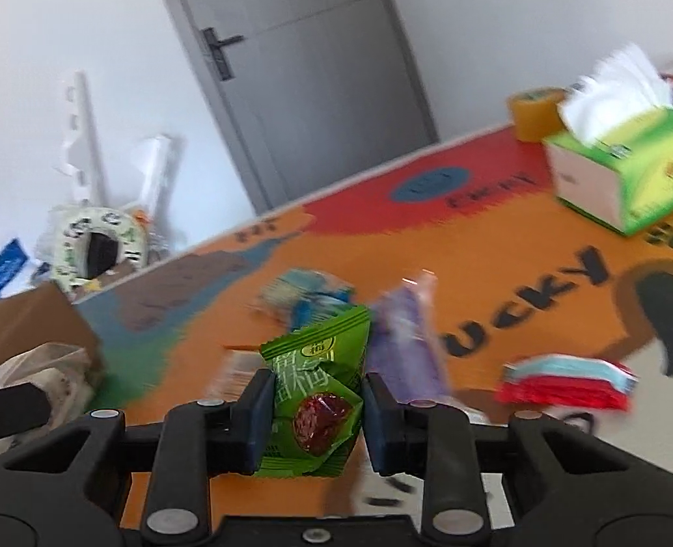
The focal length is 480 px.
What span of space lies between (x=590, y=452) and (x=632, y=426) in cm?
14.7

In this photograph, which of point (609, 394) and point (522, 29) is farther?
point (522, 29)

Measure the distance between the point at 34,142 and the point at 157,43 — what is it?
0.645m

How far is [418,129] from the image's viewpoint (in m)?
1.981

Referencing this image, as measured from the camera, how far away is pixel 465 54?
1399mm

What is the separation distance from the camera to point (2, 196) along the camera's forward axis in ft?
5.559

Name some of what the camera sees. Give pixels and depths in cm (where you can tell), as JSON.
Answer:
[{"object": "purple pack", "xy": [407, 351], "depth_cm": 24.8}, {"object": "colourful table", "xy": [531, 293], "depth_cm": 29.6}, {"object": "box", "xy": [4, 338], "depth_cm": 28.0}, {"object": "red packet", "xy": [563, 387], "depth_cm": 20.7}, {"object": "bluish pack", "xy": [303, 293]}]

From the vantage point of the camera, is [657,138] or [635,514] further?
[657,138]

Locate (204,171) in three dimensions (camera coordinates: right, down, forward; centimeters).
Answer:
(-52.1, -40.6, 185.6)

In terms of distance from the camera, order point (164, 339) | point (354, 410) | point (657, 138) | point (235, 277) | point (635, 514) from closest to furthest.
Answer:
point (635, 514) < point (354, 410) < point (657, 138) < point (164, 339) < point (235, 277)

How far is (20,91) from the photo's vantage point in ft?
5.086

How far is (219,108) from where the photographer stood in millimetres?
1773

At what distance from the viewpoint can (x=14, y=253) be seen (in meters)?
1.754

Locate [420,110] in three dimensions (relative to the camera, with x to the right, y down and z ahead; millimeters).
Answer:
(355, -684, 1949)

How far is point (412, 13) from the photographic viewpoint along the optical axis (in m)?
1.624

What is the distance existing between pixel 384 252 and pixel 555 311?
0.578 ft

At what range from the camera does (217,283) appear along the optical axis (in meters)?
0.485

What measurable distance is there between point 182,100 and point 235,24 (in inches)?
14.18
